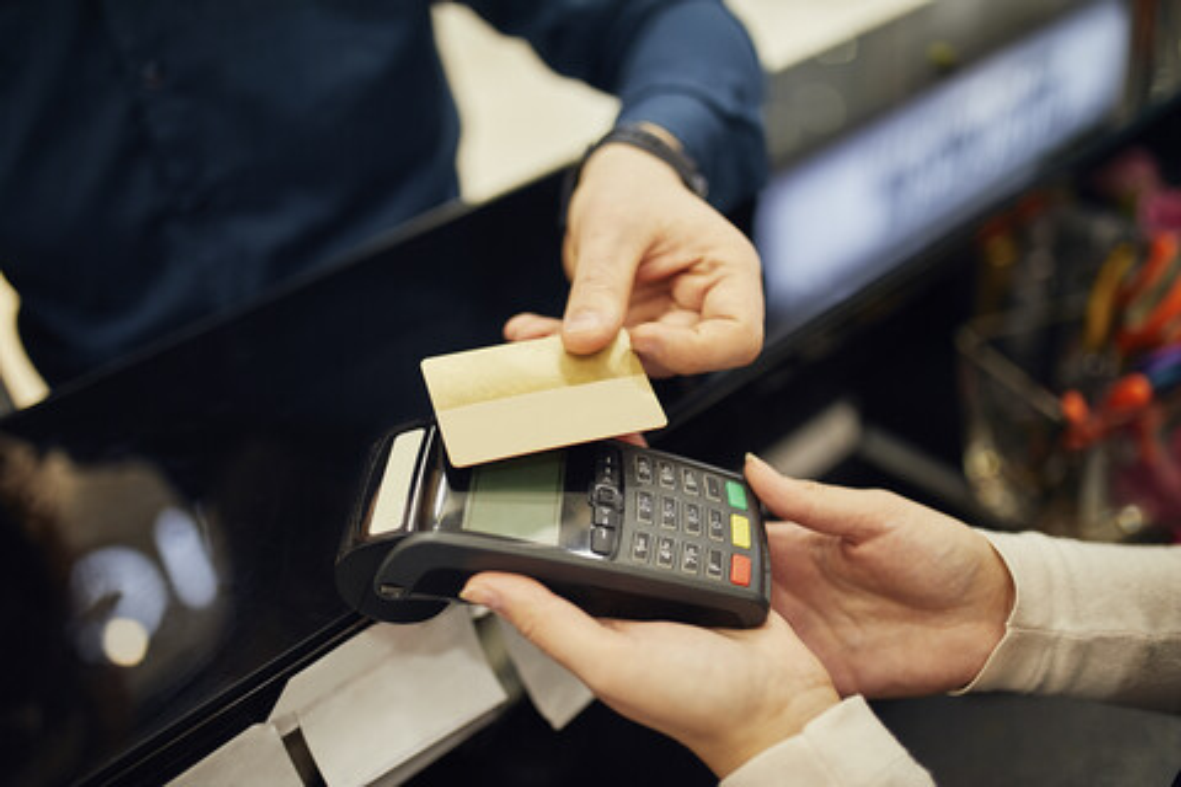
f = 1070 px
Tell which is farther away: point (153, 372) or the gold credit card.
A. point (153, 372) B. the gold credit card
A
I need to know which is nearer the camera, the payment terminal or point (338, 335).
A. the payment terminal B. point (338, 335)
A
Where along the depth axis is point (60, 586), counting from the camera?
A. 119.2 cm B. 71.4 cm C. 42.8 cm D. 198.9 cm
C
